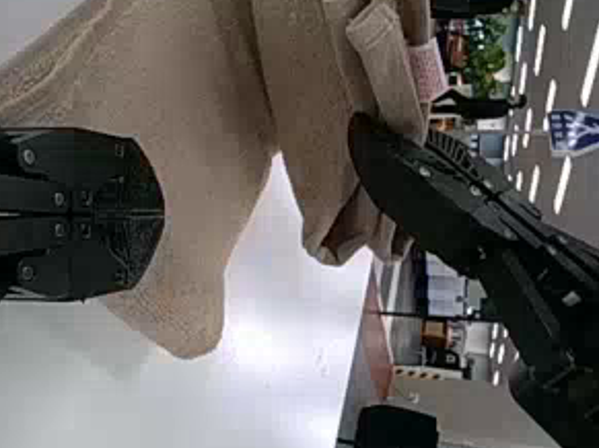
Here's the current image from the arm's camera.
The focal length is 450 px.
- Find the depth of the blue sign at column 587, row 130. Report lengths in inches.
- ~114.7 inches
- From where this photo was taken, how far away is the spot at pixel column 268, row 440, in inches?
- ~17.4 inches
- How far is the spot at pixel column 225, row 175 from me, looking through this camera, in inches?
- ~10.3 inches
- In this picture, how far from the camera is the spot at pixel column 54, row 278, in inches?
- ~5.4 inches
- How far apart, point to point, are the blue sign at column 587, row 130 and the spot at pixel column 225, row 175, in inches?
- ~132.6 inches
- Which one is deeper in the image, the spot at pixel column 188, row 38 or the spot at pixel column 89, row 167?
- the spot at pixel column 188, row 38
